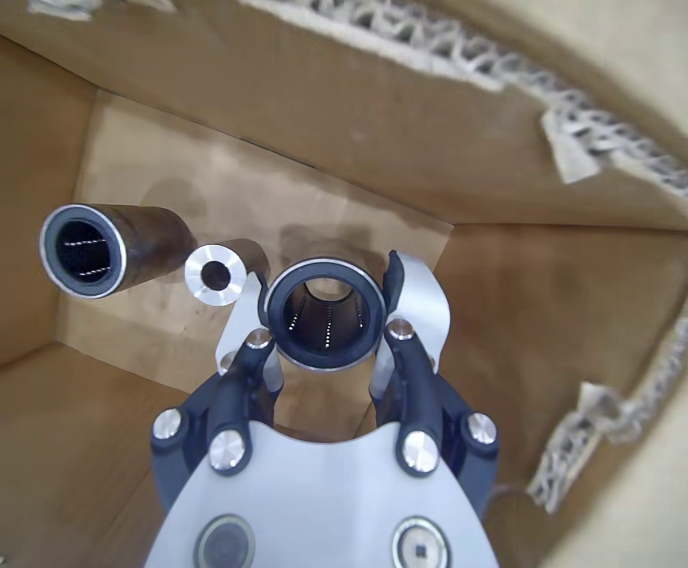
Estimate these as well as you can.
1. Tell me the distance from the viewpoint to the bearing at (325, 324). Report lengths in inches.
5.0 in
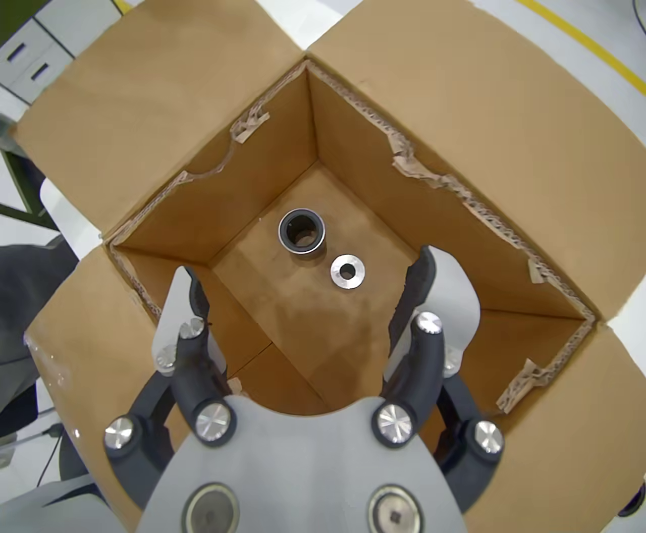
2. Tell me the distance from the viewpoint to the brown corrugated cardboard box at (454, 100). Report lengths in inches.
6.5 in
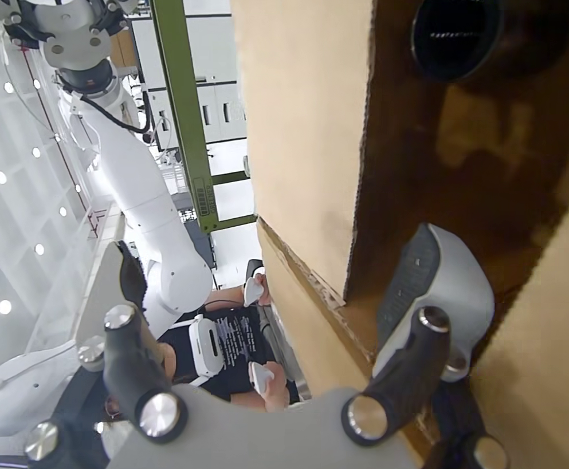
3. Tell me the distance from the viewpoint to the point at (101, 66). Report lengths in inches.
11.8 in
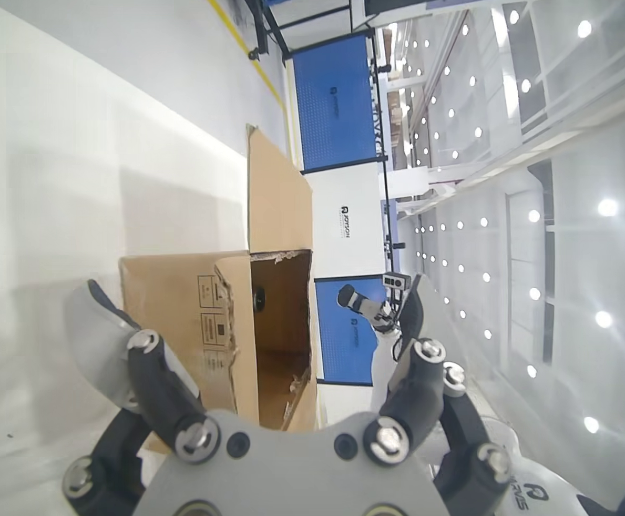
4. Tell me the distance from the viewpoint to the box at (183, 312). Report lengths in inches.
9.7 in
